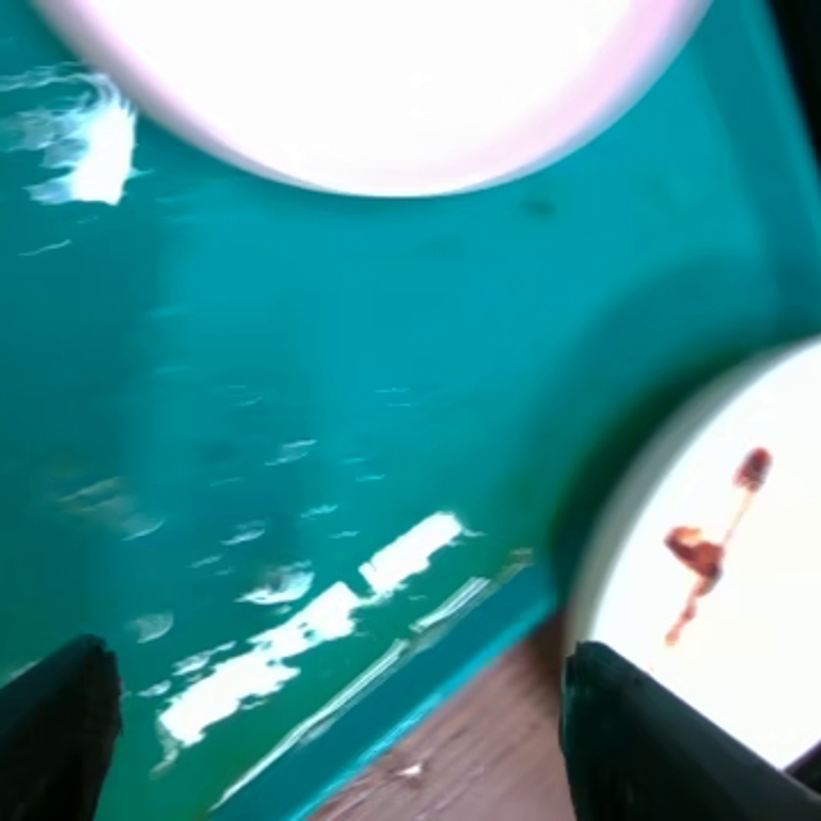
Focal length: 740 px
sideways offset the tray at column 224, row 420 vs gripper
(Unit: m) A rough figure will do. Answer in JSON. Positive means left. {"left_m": 0.03}
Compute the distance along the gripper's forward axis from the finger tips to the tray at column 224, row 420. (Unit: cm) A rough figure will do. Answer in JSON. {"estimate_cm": 11}
